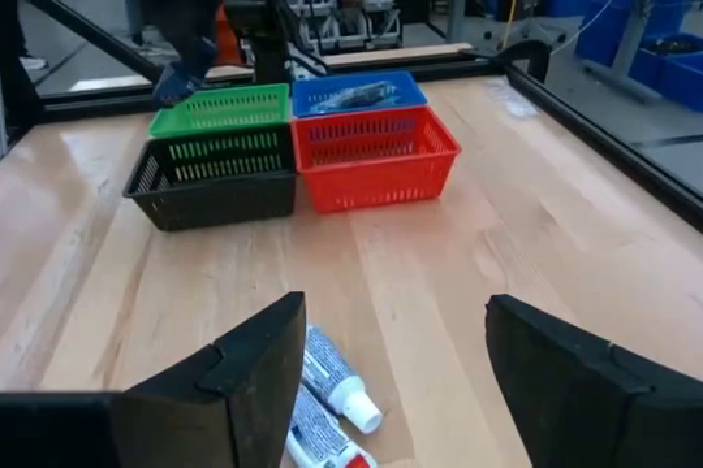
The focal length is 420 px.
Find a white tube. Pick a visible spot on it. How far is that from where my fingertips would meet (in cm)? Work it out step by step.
Where the fingertips would meet: pixel (394, 309), depth ≈ 10.9 cm
White tube: pixel (333, 382), depth ≈ 25.0 cm
Ahead = object depth − fingertip depth = 25.0 − 10.9 = 14.1 cm
Right of the fingertips ≈ -2.2 cm
Down from the fingertips ≈ 6.8 cm
Total distance = √(ahead² + right² + down²) = √(14.1² + (-2.2)² + 6.8²) = 15.8 cm
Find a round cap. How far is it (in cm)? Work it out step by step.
Position in the image: (363, 414)
Edge pixels: (347, 397), (378, 426)
Apparent size = √((378 − 347)² + (426 − 397)²) = 42 px
Actual size ≈ 2.3 cm
Distance = focal length × actual size / apparent size = 420 × 2.3 / 42 = 23.0 cm
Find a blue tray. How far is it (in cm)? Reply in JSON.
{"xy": [317, 90], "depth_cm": 52.2}
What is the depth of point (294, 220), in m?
0.406
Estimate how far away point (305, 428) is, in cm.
23.3
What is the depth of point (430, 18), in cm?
328.3
